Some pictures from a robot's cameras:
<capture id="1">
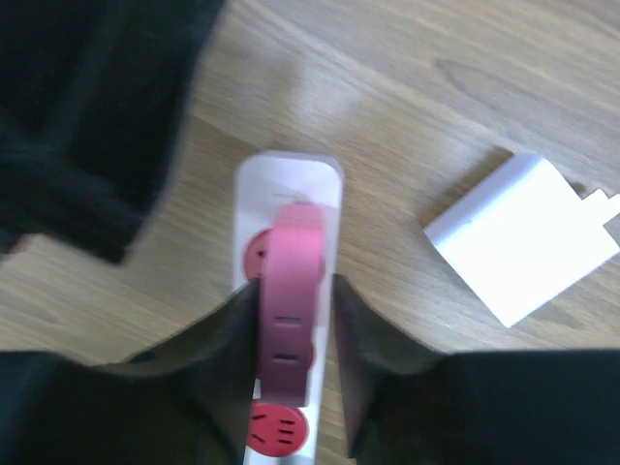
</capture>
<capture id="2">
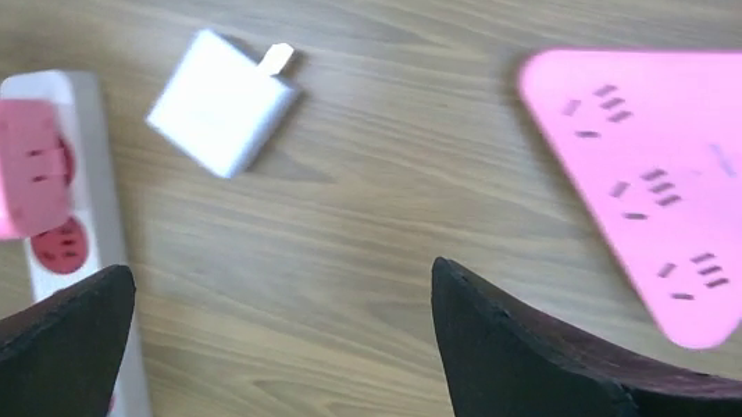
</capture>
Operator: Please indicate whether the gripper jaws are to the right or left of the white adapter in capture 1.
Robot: left
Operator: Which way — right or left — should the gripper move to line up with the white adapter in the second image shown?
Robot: left
